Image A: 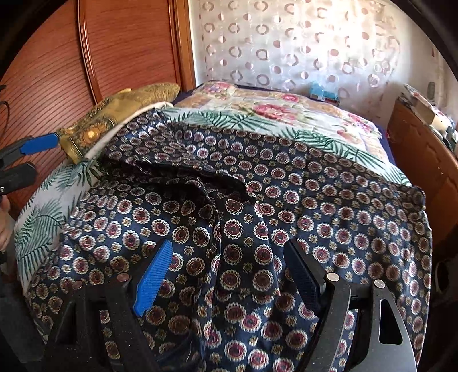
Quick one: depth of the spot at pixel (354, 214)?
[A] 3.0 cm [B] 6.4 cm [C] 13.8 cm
[C]
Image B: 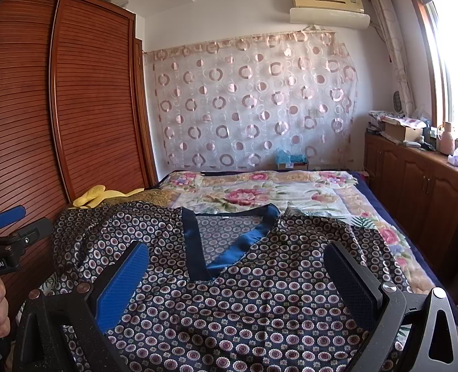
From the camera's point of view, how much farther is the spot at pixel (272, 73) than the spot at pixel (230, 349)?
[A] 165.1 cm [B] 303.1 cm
[A]
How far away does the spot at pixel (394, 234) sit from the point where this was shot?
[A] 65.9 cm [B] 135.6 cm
[A]
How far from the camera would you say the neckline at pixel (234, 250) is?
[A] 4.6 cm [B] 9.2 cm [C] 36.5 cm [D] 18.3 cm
[C]
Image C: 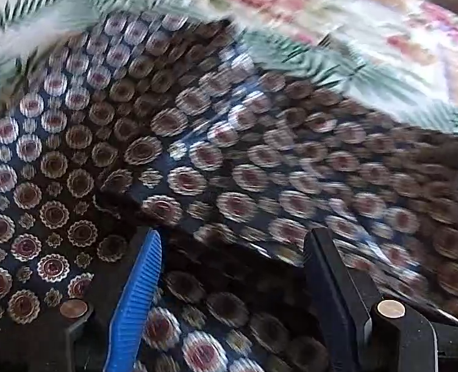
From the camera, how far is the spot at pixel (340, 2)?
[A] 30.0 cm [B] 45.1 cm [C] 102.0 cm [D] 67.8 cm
[C]
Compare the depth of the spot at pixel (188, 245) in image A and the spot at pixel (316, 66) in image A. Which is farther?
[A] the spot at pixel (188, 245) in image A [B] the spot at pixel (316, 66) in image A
[B]
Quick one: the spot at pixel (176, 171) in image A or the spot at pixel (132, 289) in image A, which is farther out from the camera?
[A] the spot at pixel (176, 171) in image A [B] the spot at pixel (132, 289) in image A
[A]
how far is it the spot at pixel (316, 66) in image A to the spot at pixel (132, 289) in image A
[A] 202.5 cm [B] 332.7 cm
[A]
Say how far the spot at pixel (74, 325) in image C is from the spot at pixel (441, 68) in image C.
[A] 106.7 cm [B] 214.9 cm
[A]
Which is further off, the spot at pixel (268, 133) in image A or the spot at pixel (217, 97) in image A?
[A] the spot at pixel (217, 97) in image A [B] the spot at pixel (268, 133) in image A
[A]
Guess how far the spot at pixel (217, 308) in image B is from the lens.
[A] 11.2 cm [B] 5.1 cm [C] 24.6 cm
[C]
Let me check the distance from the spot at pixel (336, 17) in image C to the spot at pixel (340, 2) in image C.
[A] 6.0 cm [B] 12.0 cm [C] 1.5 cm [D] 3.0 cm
[B]
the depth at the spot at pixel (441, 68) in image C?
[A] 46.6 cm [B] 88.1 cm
[B]
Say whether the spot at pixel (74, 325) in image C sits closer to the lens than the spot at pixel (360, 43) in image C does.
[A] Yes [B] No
[A]
